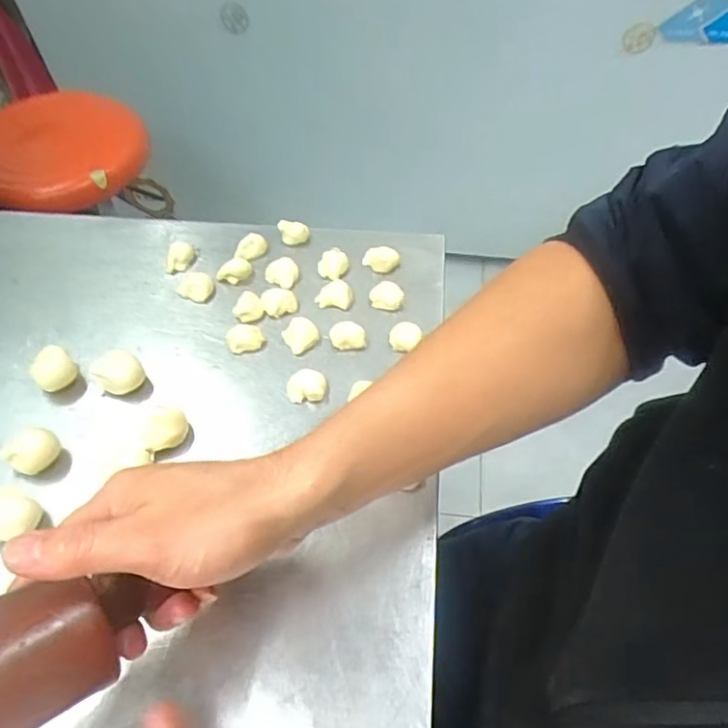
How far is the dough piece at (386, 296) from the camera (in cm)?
51.0
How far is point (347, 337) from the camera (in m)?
0.48
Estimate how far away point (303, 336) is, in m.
0.48
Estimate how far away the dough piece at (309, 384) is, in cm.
45.8
